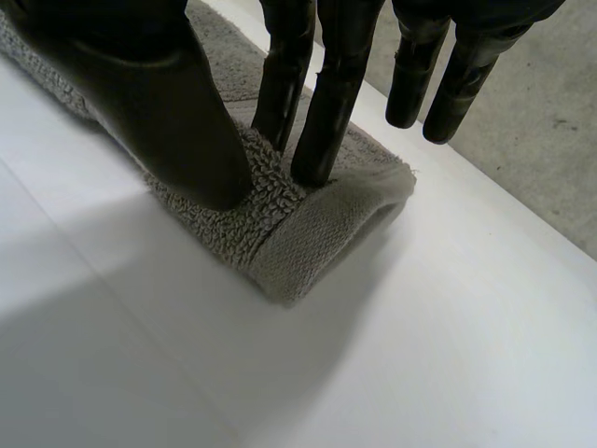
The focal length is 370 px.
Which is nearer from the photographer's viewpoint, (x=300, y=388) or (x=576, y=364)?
(x=300, y=388)

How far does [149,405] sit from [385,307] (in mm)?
158

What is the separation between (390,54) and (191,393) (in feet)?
1.789

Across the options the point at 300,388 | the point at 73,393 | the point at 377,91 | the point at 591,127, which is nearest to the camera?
the point at 73,393

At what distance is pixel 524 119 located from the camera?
492mm

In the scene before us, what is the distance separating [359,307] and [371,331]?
17mm

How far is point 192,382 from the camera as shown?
173mm

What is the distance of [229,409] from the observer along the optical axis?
17.3 cm

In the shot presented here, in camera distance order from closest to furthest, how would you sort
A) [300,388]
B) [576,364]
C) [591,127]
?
[300,388]
[576,364]
[591,127]

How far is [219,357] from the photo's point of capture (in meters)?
0.185

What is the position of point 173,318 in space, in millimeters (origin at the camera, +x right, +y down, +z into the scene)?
(-62, 50, 188)

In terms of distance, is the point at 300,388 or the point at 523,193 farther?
the point at 523,193

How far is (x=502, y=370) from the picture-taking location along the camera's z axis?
265 mm

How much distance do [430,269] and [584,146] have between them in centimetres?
33.7

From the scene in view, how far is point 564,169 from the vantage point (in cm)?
48.4

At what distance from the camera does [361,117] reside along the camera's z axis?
456mm

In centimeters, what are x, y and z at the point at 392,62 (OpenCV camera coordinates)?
(14.8, -24.3, 55.9)

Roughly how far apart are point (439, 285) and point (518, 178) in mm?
316

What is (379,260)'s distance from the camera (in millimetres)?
281

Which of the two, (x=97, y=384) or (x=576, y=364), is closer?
(x=97, y=384)

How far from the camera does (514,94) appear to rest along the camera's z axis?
1.607 ft

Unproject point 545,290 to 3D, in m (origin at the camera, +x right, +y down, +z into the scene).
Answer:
(0.252, 0.070, 0.367)

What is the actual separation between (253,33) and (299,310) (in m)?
0.404
